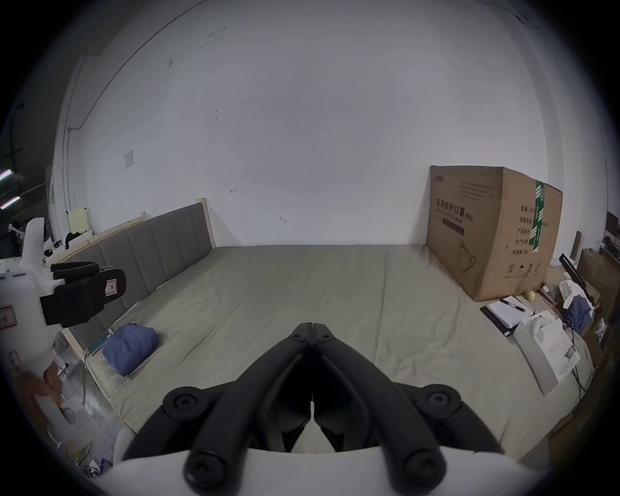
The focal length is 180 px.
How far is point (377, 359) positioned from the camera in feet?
1.258

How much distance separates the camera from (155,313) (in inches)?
21.89

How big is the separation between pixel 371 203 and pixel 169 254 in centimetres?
120.9

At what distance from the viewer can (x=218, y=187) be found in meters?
1.129

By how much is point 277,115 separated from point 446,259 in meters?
1.229

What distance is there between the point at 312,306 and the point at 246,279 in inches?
14.23

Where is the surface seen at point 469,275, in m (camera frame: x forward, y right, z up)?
(0.555, 0.643, -0.110)

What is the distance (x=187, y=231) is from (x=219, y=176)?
1.405 ft

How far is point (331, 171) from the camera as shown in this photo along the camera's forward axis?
3.249 feet

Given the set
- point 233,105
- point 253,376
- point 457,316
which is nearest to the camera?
point 253,376

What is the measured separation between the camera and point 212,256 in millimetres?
1116

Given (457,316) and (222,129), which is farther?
(222,129)

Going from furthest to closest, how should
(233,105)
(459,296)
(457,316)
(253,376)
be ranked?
(233,105)
(459,296)
(457,316)
(253,376)

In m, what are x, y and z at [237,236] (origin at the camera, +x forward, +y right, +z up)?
(1.247, -0.519, 0.088)

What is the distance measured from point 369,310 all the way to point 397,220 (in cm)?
68.9

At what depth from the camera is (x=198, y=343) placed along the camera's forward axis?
44.6 cm

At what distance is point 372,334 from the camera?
464 millimetres

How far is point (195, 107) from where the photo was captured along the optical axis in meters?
0.907

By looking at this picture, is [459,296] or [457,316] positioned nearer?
[457,316]

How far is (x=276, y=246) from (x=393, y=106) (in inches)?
44.34

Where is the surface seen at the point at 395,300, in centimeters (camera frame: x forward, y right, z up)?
(58.8, 30.1, -18.2)

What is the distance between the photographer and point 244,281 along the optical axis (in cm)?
79.0

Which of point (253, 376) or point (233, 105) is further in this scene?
point (233, 105)
